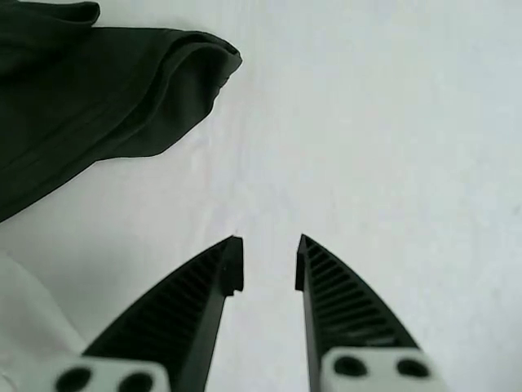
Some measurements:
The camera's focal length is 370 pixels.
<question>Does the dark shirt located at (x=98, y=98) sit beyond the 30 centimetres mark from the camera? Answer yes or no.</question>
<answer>No</answer>
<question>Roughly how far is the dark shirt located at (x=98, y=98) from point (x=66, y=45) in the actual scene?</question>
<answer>approx 3.1 centimetres</answer>
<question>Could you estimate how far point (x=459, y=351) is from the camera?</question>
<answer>Estimated at 24.7 centimetres.</answer>
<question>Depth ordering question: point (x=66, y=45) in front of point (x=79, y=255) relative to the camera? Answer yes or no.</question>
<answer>Yes</answer>
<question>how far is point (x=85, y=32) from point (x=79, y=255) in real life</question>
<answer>13.3 centimetres</answer>
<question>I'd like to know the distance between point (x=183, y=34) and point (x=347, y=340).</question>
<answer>Just about 17.1 centimetres.</answer>
